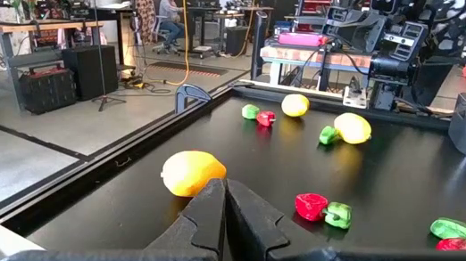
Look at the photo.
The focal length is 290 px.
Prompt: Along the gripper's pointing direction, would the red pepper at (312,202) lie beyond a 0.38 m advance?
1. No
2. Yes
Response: 1.

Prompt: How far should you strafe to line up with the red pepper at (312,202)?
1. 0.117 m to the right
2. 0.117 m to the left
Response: 1.

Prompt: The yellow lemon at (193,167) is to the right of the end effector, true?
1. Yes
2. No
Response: 2.

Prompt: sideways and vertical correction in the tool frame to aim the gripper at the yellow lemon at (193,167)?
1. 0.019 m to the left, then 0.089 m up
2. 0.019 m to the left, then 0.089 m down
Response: 2.

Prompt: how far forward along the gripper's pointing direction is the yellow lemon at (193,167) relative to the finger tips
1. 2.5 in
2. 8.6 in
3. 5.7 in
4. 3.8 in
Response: 2.

